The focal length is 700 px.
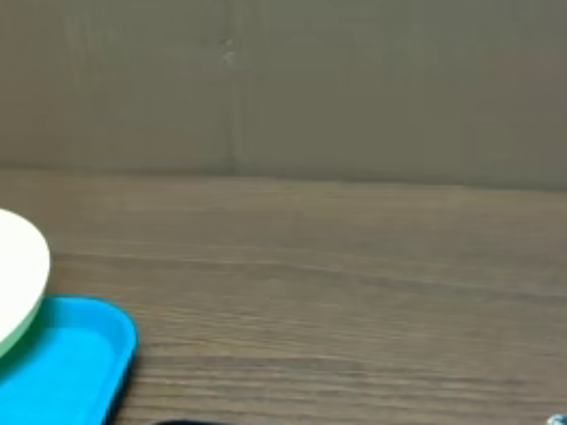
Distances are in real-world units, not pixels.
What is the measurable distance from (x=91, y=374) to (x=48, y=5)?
36.8 centimetres

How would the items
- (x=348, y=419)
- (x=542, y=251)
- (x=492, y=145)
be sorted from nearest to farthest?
(x=348, y=419) → (x=542, y=251) → (x=492, y=145)

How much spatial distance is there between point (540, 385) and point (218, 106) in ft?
1.18

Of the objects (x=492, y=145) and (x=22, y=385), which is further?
(x=492, y=145)

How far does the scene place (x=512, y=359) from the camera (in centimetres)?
41.6

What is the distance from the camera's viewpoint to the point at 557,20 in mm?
555

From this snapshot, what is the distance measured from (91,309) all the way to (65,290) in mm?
60

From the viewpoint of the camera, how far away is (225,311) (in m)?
0.46

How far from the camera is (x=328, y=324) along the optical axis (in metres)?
0.45

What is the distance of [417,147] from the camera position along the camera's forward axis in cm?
62.0

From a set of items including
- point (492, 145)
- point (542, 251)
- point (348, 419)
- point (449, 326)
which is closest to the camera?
point (348, 419)

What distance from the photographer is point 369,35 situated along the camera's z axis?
22.93 inches

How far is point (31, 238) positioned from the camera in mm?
458

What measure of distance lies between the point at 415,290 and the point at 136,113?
314 millimetres

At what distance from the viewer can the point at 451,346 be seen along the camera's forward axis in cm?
42.6

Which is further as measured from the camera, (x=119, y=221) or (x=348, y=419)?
(x=119, y=221)

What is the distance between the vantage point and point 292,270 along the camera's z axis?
506 mm

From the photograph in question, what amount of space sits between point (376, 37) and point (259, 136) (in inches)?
5.31

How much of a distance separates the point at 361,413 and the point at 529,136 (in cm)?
32.4

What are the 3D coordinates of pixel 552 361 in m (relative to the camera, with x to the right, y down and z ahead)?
(0.149, 0.083, 0.414)

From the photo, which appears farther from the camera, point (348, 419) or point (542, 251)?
point (542, 251)

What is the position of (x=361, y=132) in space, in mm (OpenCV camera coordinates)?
(65, -70, 623)

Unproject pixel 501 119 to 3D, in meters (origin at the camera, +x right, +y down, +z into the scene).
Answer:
(0.176, -0.076, 0.598)
